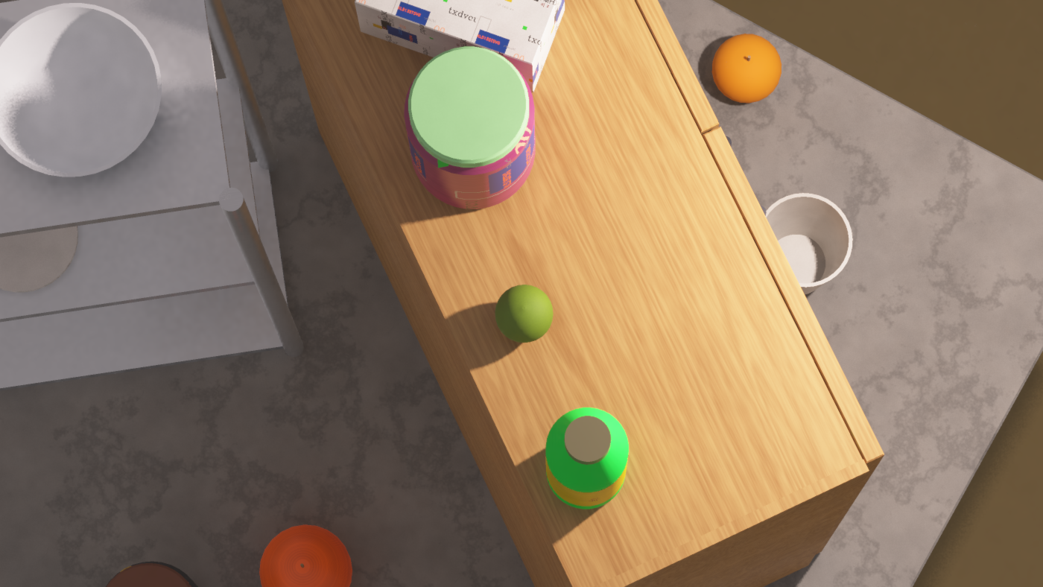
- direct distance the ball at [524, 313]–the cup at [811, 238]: 2 ft.
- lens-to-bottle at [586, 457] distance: 7 ft.
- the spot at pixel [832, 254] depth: 9 ft.
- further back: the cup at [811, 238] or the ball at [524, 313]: The cup.
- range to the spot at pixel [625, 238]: 8 ft.
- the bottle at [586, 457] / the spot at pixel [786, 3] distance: 6 ft.
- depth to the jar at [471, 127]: 7 ft.
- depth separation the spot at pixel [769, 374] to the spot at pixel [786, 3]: 5 ft.
